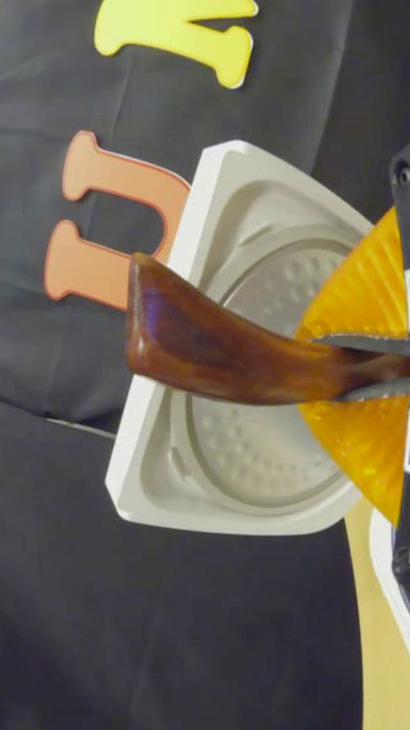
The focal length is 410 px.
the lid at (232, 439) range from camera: 0.196 meters
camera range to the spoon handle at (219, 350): 0.087 meters
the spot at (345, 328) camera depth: 0.108 meters
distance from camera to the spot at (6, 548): 0.563 meters
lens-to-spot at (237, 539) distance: 0.758 meters
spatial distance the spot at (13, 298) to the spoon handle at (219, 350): 0.767 meters
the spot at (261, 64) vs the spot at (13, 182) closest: the spot at (261, 64)
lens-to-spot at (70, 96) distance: 0.543 meters
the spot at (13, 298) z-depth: 0.703 meters
